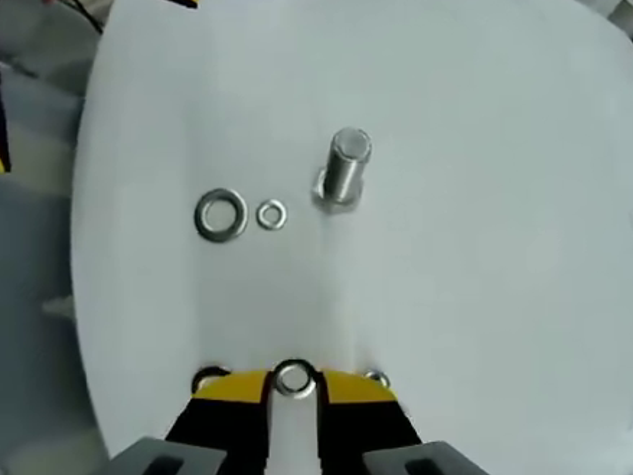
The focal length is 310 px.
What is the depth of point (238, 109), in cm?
21.3
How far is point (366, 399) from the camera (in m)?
0.08
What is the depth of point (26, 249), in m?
0.18
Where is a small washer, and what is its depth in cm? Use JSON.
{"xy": [218, 195], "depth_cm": 20.1}
